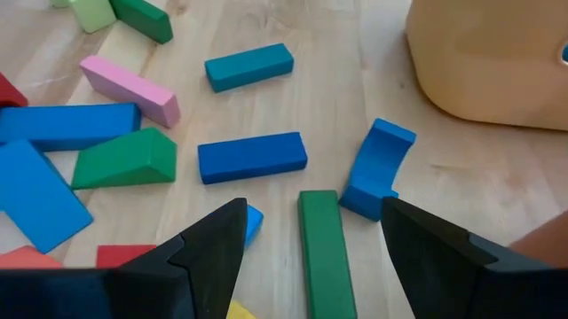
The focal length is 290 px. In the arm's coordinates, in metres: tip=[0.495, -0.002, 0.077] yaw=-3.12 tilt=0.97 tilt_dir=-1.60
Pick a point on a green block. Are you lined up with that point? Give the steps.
Green block: pixel (326, 261)
Where the gripper would land, going straight down: (294, 262)
Gap right in the picture ≈ 0.016 m
Gap up in the picture ≈ -0.003 m
Picture right, in the arm's axes = (cos(yaw), sin(yaw)) = (cos(-3.12), sin(-3.12)) = (-1.000, -0.022)
Picture up, in the arm's axes = (-sin(yaw), cos(yaw)) = (0.022, -1.000)
Move = gap right * picture right + gap up * picture up = 0.016 * (-1.000, -0.022) + (-0.003) * (0.022, -1.000) = (-0.016, 0.003) m
Target = tip + move = (0.495, -0.002) + (-0.016, 0.003) = (0.479, 0.001) m
Length of the move = sqrt((-0.016)^2 + 0.003^2) = 0.016 m
Lined up (within 0.02 m)? 0.016 < 0.02, so yes
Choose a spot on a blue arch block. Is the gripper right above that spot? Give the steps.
Blue arch block: pixel (389, 140)
Where the gripper would land, going straight down: (294, 262)
Gap right in the picture ≈ 0.063 m
Gap up in the picture ≈ 0.075 m
Picture right, in the arm's axes = (cos(yaw), sin(yaw)) = (cos(-3.12), sin(-3.12)) = (-1.000, -0.022)
Picture up, in the arm's axes = (-sin(yaw), cos(yaw)) = (0.022, -1.000)
Move = gap right * picture right + gap up * picture up = 0.063 * (-1.000, -0.022) + 0.075 * (0.022, -1.000) = (-0.061, -0.076) m
Target = tip + move = (0.495, -0.002) + (-0.061, -0.076) = (0.434, -0.078) m
Length of the move = sqrt((-0.061)^2 + (-0.076)^2) = 0.097 m
Lined up (within 0.02 m)? 0.097 >= 0.02, so no
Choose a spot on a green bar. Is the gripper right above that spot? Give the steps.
Green bar: pixel (137, 12)
Where the gripper would land, going straight down: (294, 262)
Gap right in the picture ≈ -0.137 m
Gap up in the picture ≈ 0.195 m
Picture right, in the arm's axes = (cos(yaw), sin(yaw)) = (cos(-3.12), sin(-3.12)) = (-1.000, -0.022)
Picture up, in the arm's axes = (-sin(yaw), cos(yaw)) = (0.022, -1.000)
Move = gap right * picture right + gap up * picture up = -0.137 * (-1.000, -0.022) + 0.195 * (0.022, -1.000) = (0.141, -0.192) m
Target = tip + move = (0.495, -0.002) + (0.141, -0.192) = (0.636, -0.194) m
Length of the move = sqrt(0.141^2 + (-0.192)^2) = 0.238 m
Lined up (within 0.02 m)? 0.238 >= 0.02, so no
